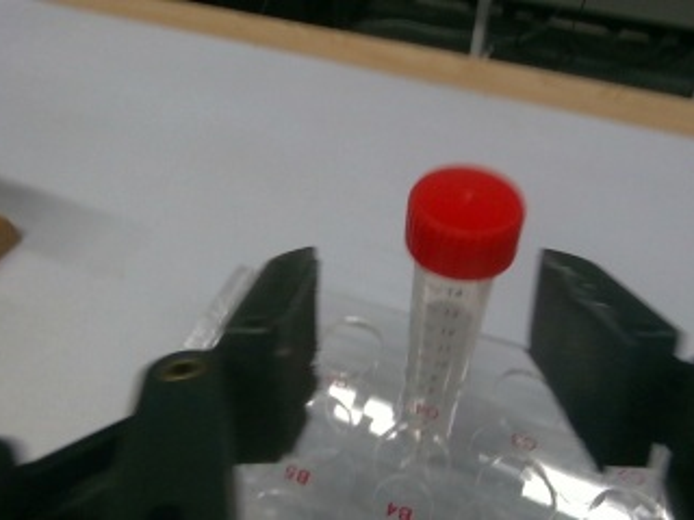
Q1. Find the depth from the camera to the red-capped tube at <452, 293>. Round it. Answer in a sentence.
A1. It's 9 cm away.

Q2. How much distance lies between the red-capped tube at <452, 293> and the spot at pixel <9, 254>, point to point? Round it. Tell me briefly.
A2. roughly 26 cm

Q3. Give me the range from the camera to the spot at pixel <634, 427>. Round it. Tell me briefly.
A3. Roughly 7 cm.

